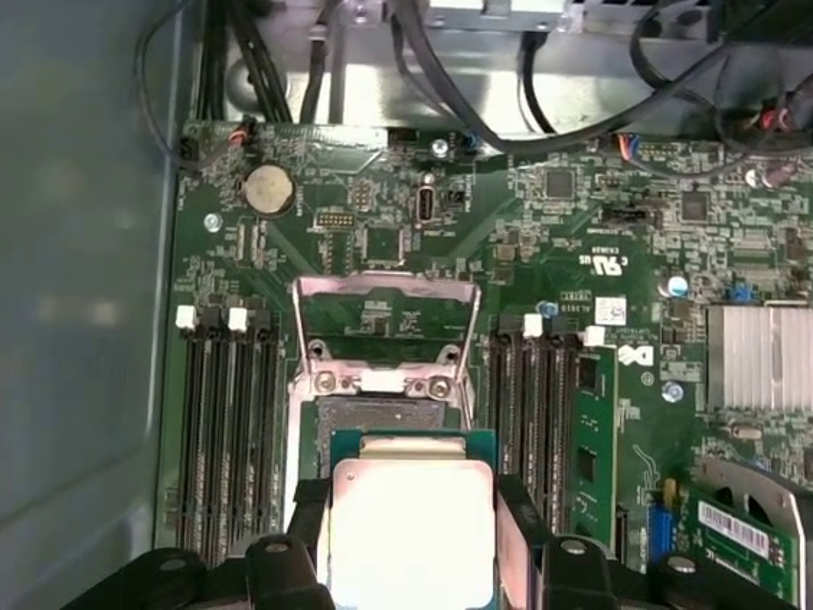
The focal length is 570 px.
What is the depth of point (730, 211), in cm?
24.2
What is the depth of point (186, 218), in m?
0.241
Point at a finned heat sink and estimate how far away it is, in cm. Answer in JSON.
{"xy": [773, 359], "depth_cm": 22.5}
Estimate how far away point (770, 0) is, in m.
0.173
